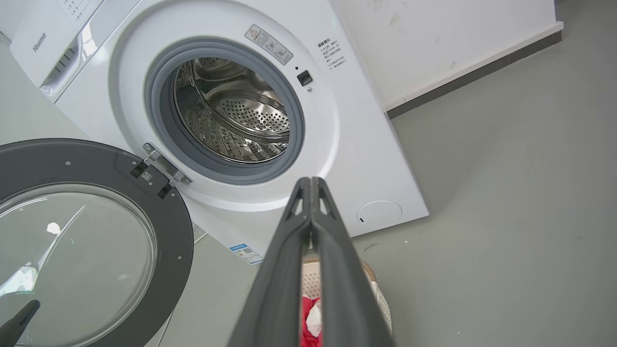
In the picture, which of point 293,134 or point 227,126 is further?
point 227,126

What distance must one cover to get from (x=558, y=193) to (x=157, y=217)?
35.72 inches

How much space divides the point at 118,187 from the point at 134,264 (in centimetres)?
16.7

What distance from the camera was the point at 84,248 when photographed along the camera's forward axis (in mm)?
443

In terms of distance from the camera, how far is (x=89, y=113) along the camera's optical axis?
0.506 m

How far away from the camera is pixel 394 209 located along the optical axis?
60.3 centimetres

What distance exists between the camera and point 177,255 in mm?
565

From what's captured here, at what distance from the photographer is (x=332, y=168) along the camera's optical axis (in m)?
0.536

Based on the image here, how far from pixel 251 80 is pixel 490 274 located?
84.6 centimetres

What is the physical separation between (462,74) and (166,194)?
43.35 inches

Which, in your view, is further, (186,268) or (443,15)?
(443,15)

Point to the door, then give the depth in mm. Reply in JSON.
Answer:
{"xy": [173, 231], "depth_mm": 566}

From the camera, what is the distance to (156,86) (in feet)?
1.569

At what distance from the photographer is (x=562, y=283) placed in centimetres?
40.4

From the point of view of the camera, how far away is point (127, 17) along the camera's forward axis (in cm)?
39.0

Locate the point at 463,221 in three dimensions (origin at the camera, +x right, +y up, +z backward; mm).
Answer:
(393, -126, -585)

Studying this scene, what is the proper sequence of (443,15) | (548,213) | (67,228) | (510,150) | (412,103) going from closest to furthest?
1. (67,228)
2. (548,213)
3. (510,150)
4. (443,15)
5. (412,103)

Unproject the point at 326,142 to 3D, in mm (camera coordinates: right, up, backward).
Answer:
(44, 62, -513)
